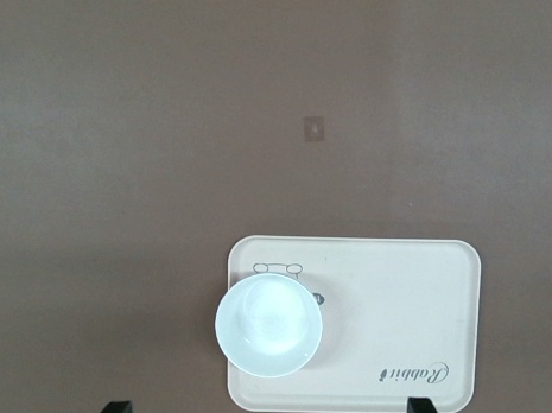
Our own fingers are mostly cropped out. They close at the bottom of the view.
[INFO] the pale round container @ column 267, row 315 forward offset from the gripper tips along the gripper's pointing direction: 38.2 centimeters.
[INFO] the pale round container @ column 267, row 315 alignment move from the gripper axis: 3.1 centimeters left, then 6.8 centimeters down.
